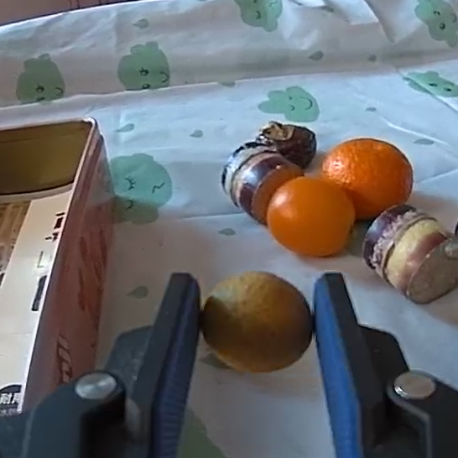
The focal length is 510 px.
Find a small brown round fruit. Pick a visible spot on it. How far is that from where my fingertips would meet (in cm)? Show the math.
Where the fingertips would meet: at (254, 293), depth ≈ 13.1 cm
Small brown round fruit: at (253, 318), depth ≈ 11.3 cm
Forward = object depth - fingertip depth = 11.3 - 13.1 = -1.8 cm
Right of the fingertips ≈ 0.0 cm
Down from the fingertips ≈ 0.1 cm
Total distance = √(forward² + right² + down²) = √((-1.8)² + 0.0² + 0.1²) = 1.8 cm
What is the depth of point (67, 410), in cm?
7.0
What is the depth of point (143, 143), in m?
0.34
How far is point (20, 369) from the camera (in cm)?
17.2
